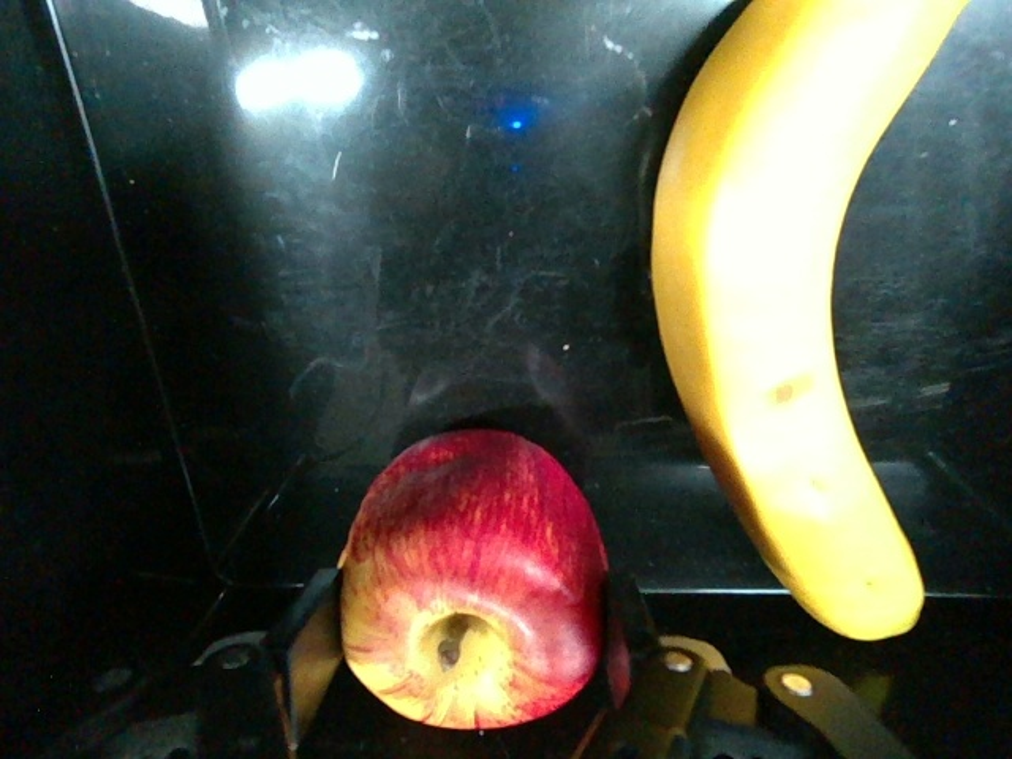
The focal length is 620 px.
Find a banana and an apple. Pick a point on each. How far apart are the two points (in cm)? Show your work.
Banana: at (796, 95), depth ≈ 11.5 cm
Apple: at (472, 565), depth ≈ 13.5 cm
Difference across the image ≈ 11.3 cm
Depth difference = 13.5 - 11.5 = 2.0 cm
Total distance = sqrt(difference across the image^2 + depth difference^2) = sqrt(11.3^2 + 2.0^2) = 11.5 cm
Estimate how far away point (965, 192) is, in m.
0.153
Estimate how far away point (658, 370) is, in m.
0.178
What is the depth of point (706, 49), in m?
0.144
